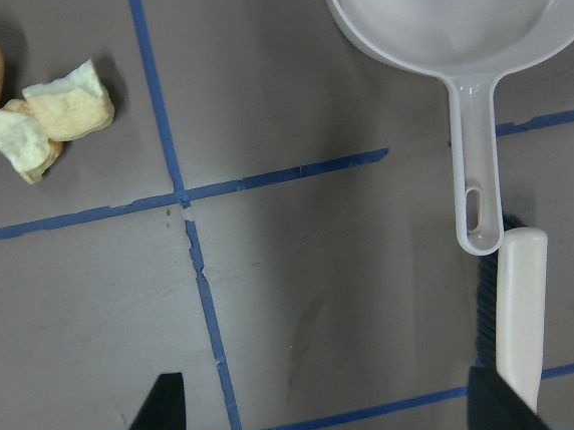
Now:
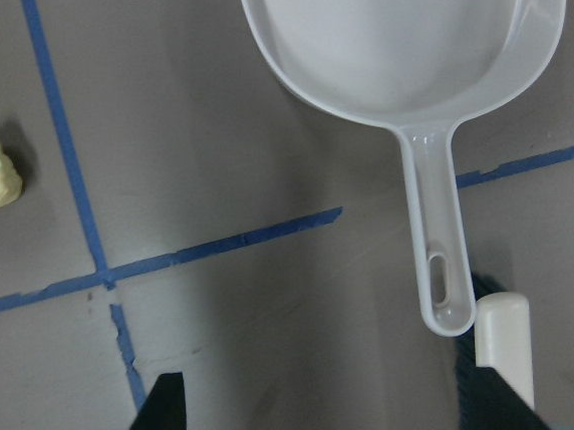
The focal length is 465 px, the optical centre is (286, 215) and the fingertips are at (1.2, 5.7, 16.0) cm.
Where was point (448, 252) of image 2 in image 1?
[483, 187]
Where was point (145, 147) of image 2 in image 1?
[219, 85]
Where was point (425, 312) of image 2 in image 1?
[460, 234]
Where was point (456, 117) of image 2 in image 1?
[499, 71]
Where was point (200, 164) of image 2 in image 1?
[266, 103]
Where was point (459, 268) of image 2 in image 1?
[491, 201]
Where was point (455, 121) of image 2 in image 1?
[498, 74]
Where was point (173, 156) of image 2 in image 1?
[243, 94]
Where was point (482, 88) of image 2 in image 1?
[524, 46]
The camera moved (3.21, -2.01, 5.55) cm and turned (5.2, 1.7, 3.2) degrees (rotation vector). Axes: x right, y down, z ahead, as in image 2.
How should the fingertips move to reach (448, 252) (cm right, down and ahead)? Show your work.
Match in image 1: (483, 187)
Lens distortion: small
Without the rotation = (483, 187) rotated by (-5.2, -1.7, -3.2) degrees = (466, 219)
Shift in y = 219 - 252 = -33 px
Pixels from centre = 219 - 215 = 4 px
Depth = (focal length * move down - pixels from centre * move ahead) / shift = (465 * (-2.01) - 4 * 5.55) / (-33) = (-934.65 - 22.2) / (-33) = -956.85 / (-33) = 29.0 cm
Right of the camera = (x - centre x) * depth / focal length = (448 - 286) * 29.0 / 465 = 10.1 cm
Down from the camera = (y - centre y) * depth / focal length = (252 - 215) * 29.0 / 465 = 2.3 cm
From the fingertips = (right, down, depth) - fingertips = (10.1, 2.3, 29.0) - (1.2, 5.7, 16.0) = (8.9, -3.4, 13.0) cm
If I closed now, would that point be between the fingertips? no
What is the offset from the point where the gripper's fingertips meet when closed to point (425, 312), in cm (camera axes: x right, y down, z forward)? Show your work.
Match in image 1: (460, 234)
Lens distortion: small
Without the rotation = (460, 234) rotated by (-5.2, -1.7, -3.2) degrees = (448, 267)
Shift in y = 267 - 312 = -45 px
Pixels from centre = 267 - 215 = 52 px
Depth = (focal length * move down - pixels from centre * move ahead) / shift = (465 * (-2.01) - 52 * 5.55) / (-45) = (-934.65 - 288.6) / (-45) = -1223.25 / (-45) = 27.2 cm
Right of the camera = (x - centre x) * depth / focal length = (425 - 286) * 27.2 / 465 = 8.1 cm
Down from the camera = (y - centre y) * depth / focal length = (312 - 215) * 27.2 / 465 = 5.7 cm
From the fingertips = (right, down, depth) - fingertips = (8.1, 5.7, 27.2) - (1.2, 5.7, 16.0) = (6.9, 0.0, 11.2) cm
If I closed now, would that point be between the fingertips? no
